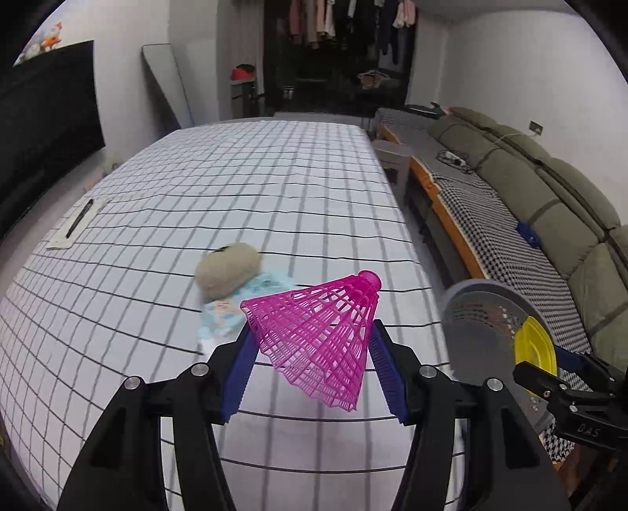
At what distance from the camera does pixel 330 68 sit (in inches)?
101.71

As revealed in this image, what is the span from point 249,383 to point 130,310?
173mm

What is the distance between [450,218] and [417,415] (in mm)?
1215

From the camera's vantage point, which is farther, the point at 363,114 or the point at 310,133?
the point at 363,114

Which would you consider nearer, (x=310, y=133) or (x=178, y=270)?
(x=178, y=270)

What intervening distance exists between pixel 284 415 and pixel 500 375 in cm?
41.7

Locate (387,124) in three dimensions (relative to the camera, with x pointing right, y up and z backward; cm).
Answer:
(82.1, 154.9, -228.2)

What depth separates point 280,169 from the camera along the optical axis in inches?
19.18

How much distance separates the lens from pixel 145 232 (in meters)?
0.323

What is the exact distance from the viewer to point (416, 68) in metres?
2.411

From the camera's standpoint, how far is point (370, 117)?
311.0 cm

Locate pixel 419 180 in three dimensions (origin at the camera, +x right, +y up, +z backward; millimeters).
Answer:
(692, 545, -1411)

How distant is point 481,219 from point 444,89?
2918 millimetres

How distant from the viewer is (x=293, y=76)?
8.959 ft

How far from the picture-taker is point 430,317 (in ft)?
0.768

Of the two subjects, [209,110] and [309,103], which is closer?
[209,110]

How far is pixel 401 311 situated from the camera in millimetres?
246
